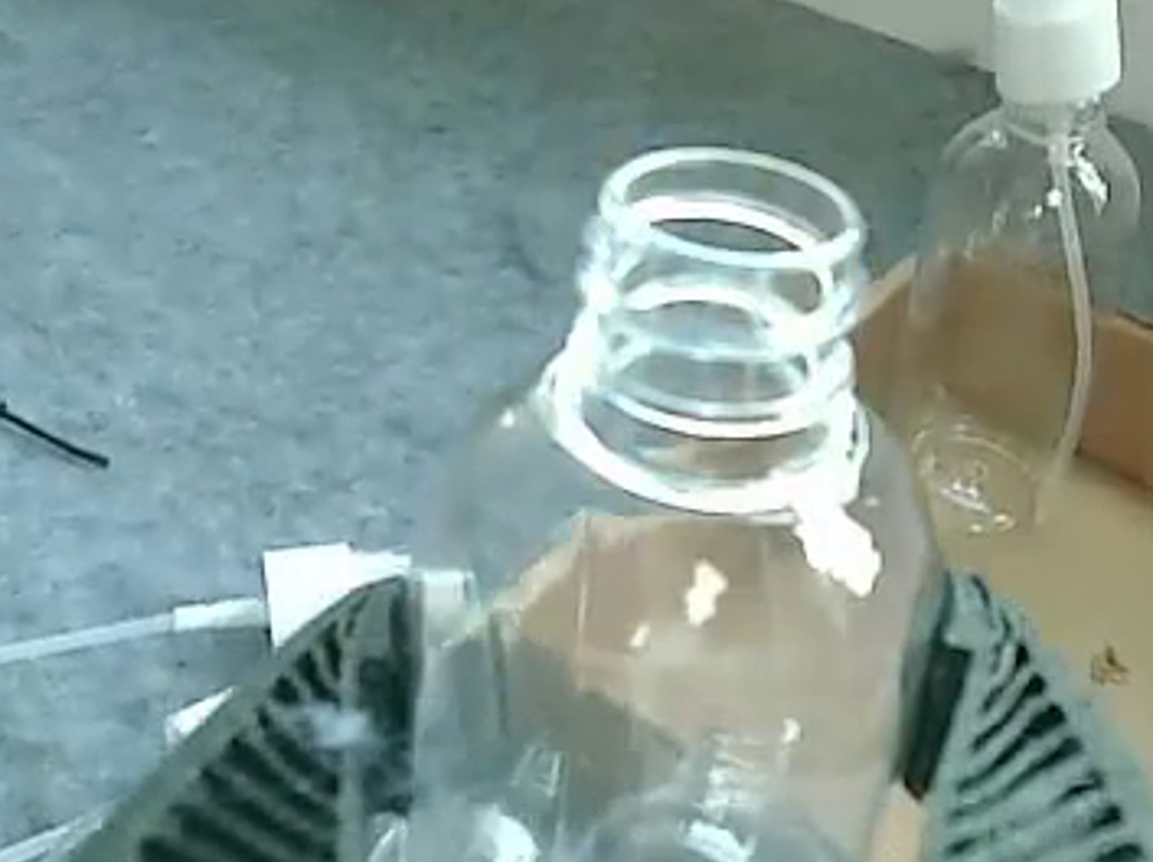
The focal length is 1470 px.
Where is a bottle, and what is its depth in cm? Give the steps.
Position in the image: (681, 563)
Endpoints: (424, 624), (903, 653)
Size in pixels = √((903 - 424)² + (653 - 624)²) = 480 px
Physical size ≈ 3.7 cm
Distance from the camera = focal length · physical size / size in pixels = 1470 · 3.7 / 480 = 11.3 cm
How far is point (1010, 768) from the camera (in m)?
0.10
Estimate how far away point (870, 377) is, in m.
0.34
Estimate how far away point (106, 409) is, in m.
0.35
